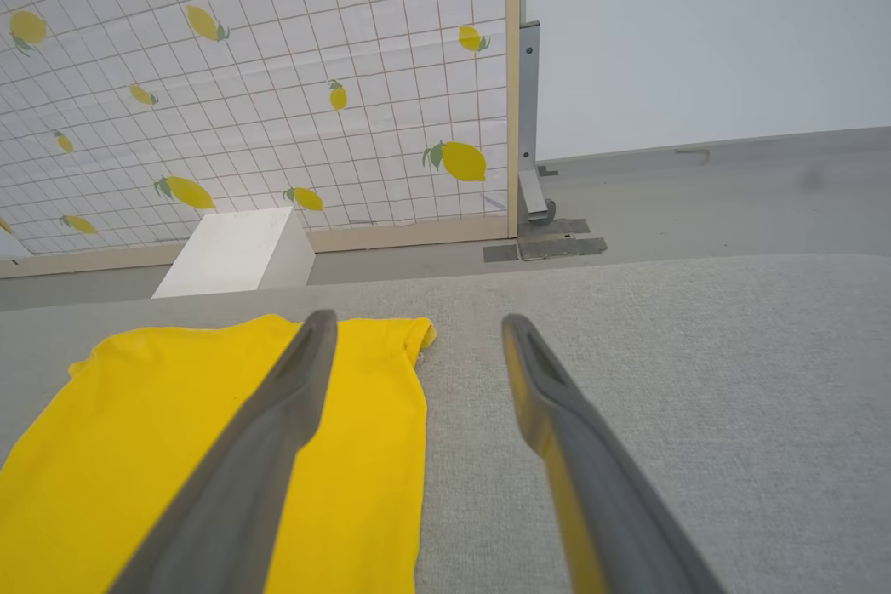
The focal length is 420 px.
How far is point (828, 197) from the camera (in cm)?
81.7
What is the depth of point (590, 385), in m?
0.276
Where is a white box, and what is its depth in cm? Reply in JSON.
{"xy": [235, 254], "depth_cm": 81.6}
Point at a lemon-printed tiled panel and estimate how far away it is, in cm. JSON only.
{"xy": [201, 108], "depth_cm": 75.4}
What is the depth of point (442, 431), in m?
0.270
